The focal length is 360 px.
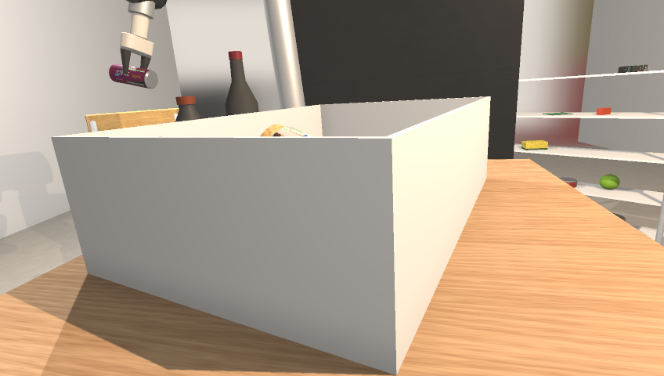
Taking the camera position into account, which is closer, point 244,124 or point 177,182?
point 177,182

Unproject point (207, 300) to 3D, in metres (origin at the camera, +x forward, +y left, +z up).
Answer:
(0.339, 0.119, -0.107)

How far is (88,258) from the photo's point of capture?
0.43 metres

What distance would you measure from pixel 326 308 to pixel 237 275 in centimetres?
8.9

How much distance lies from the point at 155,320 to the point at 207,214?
0.405ft

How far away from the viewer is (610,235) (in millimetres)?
453

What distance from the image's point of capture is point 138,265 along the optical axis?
382mm

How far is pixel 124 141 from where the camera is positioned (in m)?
0.34

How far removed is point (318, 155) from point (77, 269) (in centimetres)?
40.7

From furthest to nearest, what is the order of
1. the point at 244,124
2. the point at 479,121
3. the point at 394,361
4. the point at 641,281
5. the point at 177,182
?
the point at 244,124 → the point at 479,121 → the point at 641,281 → the point at 177,182 → the point at 394,361

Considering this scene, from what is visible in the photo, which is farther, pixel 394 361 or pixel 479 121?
pixel 479 121

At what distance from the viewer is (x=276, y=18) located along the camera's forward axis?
33.97 inches

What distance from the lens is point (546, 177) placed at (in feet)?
2.42

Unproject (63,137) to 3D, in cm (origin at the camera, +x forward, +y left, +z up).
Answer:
(38.7, 29.3, 5.5)

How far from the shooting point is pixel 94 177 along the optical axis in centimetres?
37.8

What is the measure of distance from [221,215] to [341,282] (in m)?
0.12

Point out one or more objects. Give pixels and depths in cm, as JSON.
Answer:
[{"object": "can", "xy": [134, 76], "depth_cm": 102.7}]

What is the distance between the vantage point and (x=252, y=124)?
2.235 feet
